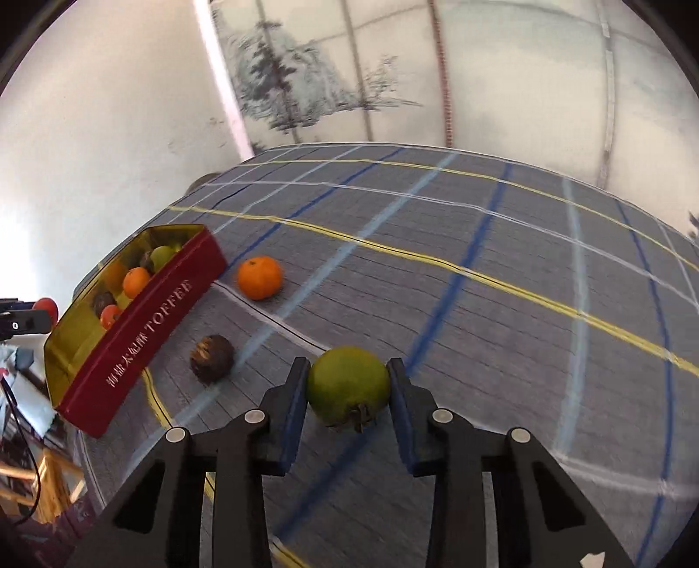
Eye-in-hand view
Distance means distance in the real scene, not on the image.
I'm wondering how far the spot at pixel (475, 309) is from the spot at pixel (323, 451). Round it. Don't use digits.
thirteen centimetres

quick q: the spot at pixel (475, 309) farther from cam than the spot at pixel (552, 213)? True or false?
false

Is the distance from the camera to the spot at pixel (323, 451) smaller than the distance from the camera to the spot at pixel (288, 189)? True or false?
true

